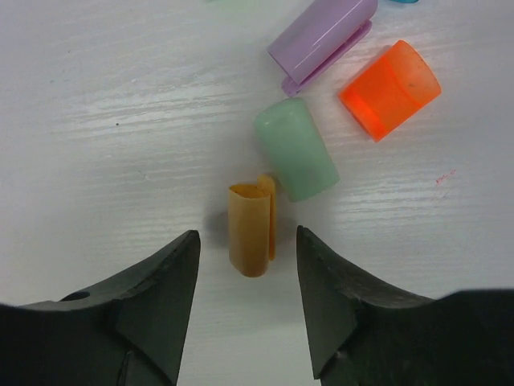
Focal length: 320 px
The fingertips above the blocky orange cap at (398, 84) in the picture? No.
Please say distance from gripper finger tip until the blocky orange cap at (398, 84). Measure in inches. The gap is 4 in.
